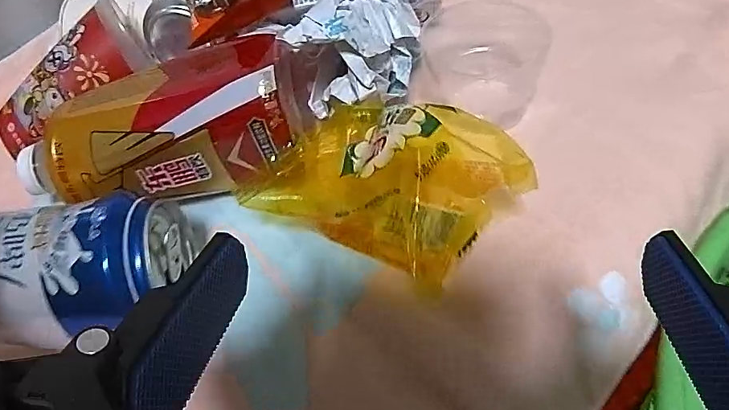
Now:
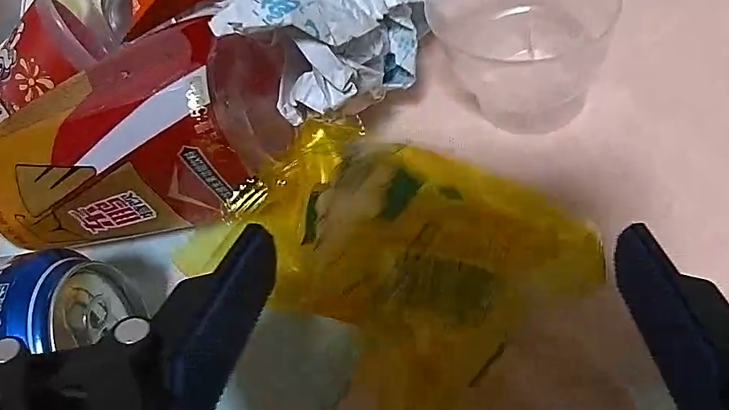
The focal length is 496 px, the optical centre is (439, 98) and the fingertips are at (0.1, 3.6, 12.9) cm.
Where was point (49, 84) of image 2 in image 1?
[105, 77]
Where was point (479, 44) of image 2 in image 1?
[449, 73]
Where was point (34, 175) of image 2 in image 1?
[110, 140]
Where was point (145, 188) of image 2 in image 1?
[212, 151]
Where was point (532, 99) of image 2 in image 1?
[486, 108]
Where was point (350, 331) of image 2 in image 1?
[362, 254]
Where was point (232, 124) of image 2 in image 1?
[289, 106]
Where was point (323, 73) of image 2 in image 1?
[356, 75]
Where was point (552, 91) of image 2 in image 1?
[500, 103]
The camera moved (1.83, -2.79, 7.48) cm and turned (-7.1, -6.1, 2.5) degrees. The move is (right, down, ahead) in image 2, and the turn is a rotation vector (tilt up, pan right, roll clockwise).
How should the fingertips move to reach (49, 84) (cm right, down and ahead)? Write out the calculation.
Same point in image 1: (105, 77)
Lens distortion: too large to triangulate
Estimated depth: about 18.5 cm
Right of the camera: about -18.9 cm
Down from the camera: about -0.7 cm
Offset = (right, down, depth) - fingertips = (-18.9, -0.7, 18.5) - (0.1, 3.6, 12.9) = (-19.0, -4.3, 5.6) cm
Between the fingers? no
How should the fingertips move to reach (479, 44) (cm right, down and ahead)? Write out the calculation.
Same point in image 1: (449, 73)
Lens distortion: small
Corrected for the turn = (449, 73) rotated by (7.1, 6.1, -2.5) degrees = (500, 9)
Disparity in y = 9 - 44 = -35 px
Pixels from centre = 9 - 98 = -89 px
Depth = (focal length * move down - pixels from centre * move ahead) / disparity = (496 * (-2.79) - (-89) * 7.48) / (-35) = (-1383.84 - (-665.72)) / (-35) = -718.12 / (-35) = 20.5 cm
Right of the camera = (x - centre x) * depth / focal length = (479 - 439) * 20.5 / 496 = 1.7 cm
Down from the camera = (y - centre y) * depth / focal length = (44 - 98) * 20.5 / 496 = -2.2 cm
Offset = (right, down, depth) - fingertips = (1.7, -2.2, 20.5) - (0.1, 3.6, 12.9) = (1.6, -5.8, 7.6) cm
Between the fingers? no
